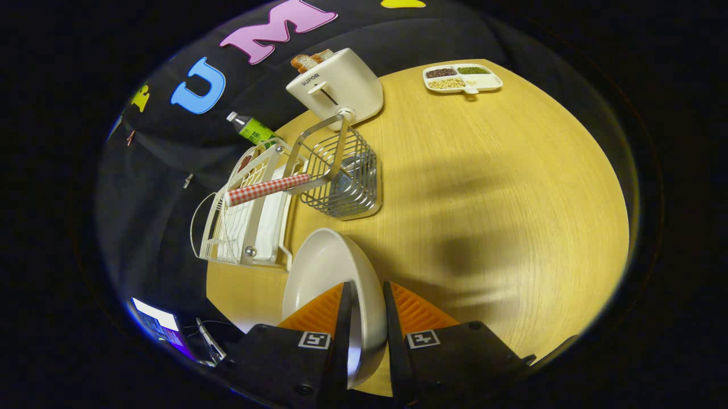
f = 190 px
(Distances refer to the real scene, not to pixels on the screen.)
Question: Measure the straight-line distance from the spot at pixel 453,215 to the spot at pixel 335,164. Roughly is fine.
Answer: 13 centimetres

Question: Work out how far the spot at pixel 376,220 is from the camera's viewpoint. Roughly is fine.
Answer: 23 centimetres

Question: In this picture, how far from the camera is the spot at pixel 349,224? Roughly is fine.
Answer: 25 centimetres

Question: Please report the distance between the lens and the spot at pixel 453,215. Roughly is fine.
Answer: 18 centimetres

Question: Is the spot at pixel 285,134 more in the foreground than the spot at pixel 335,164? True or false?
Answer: False

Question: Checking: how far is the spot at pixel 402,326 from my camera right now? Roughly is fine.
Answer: 8 centimetres

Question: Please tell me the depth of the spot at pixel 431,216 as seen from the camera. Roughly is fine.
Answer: 19 centimetres

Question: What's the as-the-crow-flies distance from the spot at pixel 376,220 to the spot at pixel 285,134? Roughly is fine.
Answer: 51 centimetres

